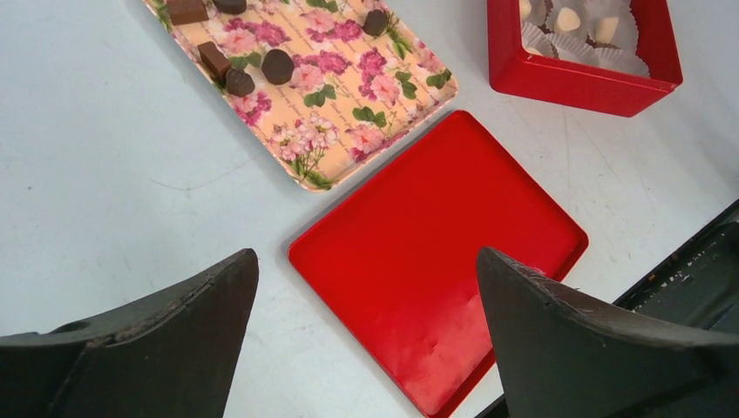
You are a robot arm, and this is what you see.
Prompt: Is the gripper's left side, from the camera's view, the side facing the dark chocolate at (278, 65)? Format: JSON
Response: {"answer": "yes"}

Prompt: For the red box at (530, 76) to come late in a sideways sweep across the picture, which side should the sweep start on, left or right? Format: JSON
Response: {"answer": "left"}

